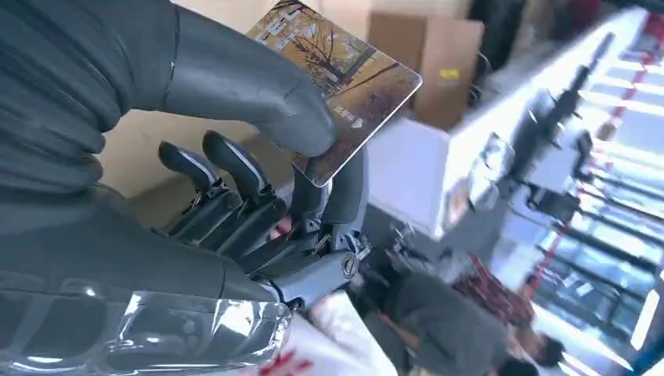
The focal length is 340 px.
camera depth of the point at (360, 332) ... 81.8 centimetres.
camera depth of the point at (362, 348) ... 78.8 centimetres.
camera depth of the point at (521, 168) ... 85.6 centimetres.
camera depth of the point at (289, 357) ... 75.3 centimetres.
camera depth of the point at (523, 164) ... 85.4 centimetres.
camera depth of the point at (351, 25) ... 63.5 centimetres.
